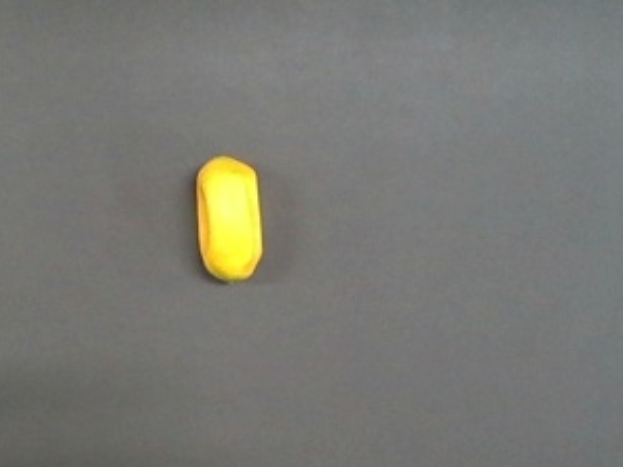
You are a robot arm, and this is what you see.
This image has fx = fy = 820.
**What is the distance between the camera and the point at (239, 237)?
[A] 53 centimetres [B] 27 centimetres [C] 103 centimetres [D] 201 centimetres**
[A] 53 centimetres

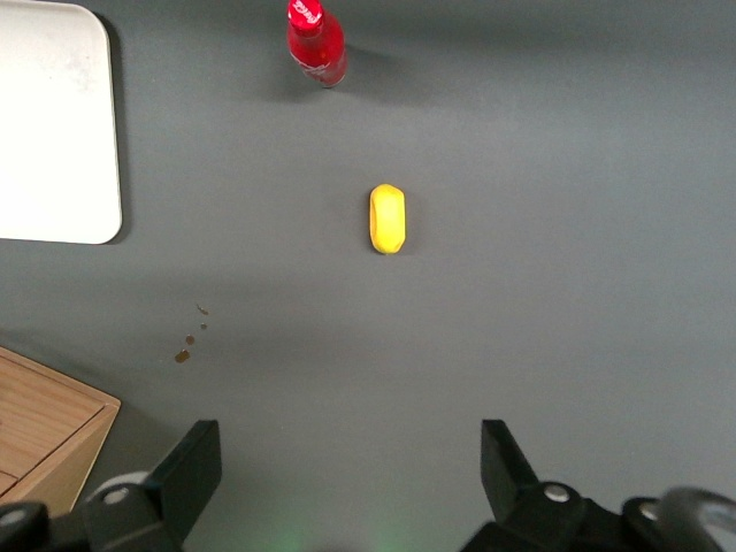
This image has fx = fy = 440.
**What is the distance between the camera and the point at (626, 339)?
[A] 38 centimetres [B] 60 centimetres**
[B] 60 centimetres

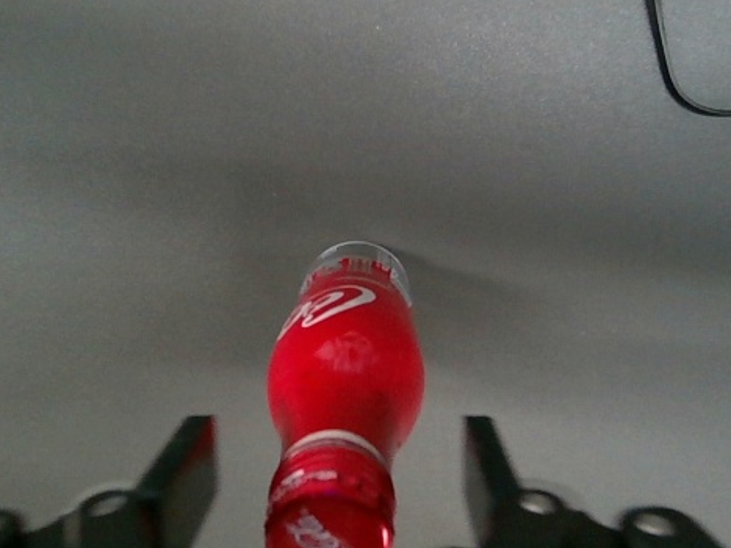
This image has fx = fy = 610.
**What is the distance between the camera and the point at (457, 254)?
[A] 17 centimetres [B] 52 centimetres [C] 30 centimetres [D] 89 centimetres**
[C] 30 centimetres

